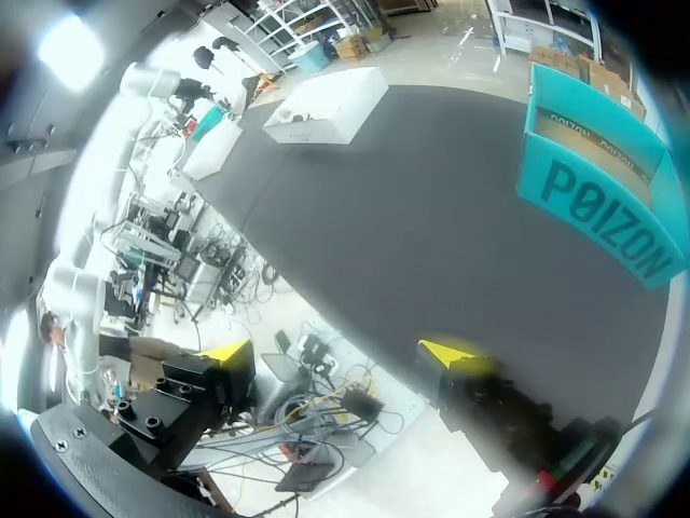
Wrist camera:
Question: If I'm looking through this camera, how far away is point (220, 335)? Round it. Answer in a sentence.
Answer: Measured from the camera, point (220, 335) is 186cm away.

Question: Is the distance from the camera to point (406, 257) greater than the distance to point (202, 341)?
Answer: No

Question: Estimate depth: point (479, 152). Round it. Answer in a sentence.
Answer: The camera is separated from point (479, 152) by 37cm.

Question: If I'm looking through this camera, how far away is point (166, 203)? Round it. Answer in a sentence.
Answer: From the lens, point (166, 203) is about 333cm away.

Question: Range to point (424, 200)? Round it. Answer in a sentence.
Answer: The estimated depth of point (424, 200) from the camera is 41cm.

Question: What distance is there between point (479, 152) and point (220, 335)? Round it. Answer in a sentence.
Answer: The distance from point (479, 152) to point (220, 335) is 224cm.

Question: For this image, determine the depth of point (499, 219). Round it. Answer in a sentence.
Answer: In camera coordinates, point (499, 219) has a depth of 32cm.

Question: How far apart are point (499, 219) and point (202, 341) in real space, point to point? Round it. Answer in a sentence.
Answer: Point (499, 219) and point (202, 341) sit about 260cm from each other.

